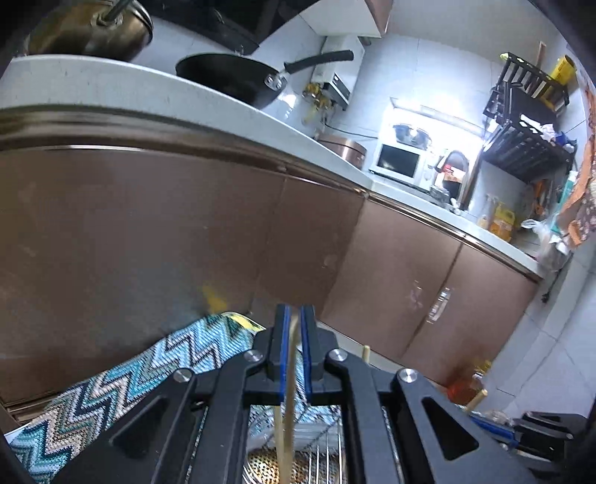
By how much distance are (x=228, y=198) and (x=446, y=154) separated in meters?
1.116

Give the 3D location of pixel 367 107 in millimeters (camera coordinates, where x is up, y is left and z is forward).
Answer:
(998, -503, 1303)

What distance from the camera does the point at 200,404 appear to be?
0.056 m

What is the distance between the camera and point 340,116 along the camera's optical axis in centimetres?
139.0

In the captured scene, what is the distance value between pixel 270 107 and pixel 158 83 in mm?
1000

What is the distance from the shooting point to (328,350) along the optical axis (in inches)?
3.06

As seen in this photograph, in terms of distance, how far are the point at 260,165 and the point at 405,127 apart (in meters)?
1.322

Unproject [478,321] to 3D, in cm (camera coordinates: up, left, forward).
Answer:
(-29.7, -77.0, 69.4)

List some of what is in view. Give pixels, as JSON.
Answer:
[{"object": "perforated metal holder", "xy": [268, 465]}]

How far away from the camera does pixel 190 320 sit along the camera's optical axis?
1.116 ft

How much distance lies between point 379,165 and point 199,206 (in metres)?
1.344

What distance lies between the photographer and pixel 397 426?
49 millimetres

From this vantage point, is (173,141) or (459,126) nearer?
(173,141)

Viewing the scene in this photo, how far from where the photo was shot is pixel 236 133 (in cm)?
25.9

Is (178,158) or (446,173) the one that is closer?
(178,158)

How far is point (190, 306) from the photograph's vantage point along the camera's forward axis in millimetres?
328

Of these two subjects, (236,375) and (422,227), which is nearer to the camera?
(236,375)

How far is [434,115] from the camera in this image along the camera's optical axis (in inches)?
43.41
